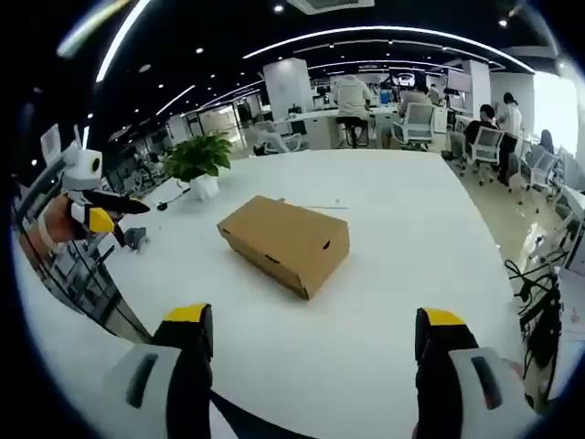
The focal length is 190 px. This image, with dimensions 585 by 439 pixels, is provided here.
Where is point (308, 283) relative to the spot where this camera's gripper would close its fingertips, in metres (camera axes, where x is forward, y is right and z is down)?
(0.205, -0.004, 0.053)

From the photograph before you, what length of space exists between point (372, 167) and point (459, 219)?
460mm

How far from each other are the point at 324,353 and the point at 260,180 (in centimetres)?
80.5

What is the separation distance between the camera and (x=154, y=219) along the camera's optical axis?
86.5 cm

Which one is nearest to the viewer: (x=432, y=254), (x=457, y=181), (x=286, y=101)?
(x=432, y=254)

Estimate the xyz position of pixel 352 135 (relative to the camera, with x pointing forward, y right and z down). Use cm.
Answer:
(248.1, 67.9, -124.7)

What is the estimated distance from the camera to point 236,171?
1.12 meters

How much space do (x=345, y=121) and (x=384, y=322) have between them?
2.57 m

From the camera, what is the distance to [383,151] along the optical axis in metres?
0.95

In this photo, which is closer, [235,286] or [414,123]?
[235,286]

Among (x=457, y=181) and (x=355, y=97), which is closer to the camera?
(x=457, y=181)

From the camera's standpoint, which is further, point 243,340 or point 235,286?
point 235,286

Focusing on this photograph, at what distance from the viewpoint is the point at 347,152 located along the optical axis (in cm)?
100.9

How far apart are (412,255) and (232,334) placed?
1.381 ft

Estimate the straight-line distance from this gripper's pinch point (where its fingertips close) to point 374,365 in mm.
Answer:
221

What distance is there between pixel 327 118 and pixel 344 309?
300.0 cm

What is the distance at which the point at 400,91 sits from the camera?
218.2 centimetres

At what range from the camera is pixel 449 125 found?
2.18 m

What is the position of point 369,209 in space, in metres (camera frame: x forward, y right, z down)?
(0.551, 0.194, -0.041)

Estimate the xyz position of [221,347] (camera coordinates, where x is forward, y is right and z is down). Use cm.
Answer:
(29.4, -16.2, 24.2)

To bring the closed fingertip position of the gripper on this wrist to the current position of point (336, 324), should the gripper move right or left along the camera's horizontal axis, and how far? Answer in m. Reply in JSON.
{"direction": "right", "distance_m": 0.046}

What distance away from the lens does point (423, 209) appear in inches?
19.71

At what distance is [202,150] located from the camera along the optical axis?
29.23 inches

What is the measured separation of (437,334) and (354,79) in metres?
2.69

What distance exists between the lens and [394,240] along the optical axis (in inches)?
17.06

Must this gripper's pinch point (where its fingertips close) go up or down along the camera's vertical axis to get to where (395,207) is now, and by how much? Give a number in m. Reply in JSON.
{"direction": "up", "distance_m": 0.105}

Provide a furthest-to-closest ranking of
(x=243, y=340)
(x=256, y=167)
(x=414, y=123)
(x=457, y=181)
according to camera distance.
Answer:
(x=414, y=123) > (x=256, y=167) > (x=457, y=181) > (x=243, y=340)
